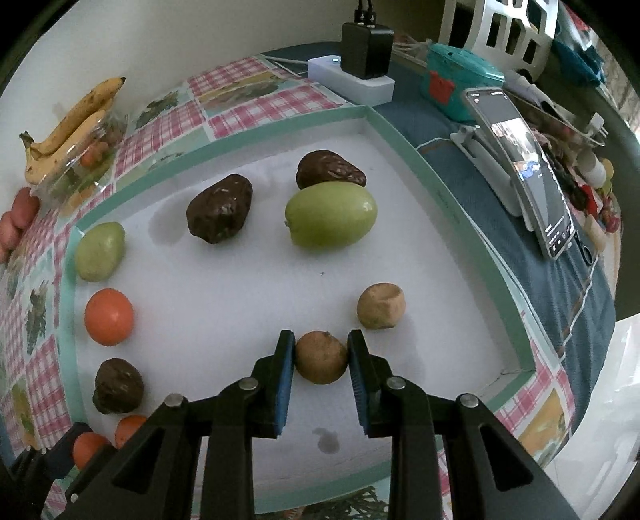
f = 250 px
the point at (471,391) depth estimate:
11.6 cm
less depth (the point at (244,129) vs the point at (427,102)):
The point at (244,129)
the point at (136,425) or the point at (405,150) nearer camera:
The point at (136,425)
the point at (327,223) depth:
12.2 cm
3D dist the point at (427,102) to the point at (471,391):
31.4 cm
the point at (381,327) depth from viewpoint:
12.1 cm
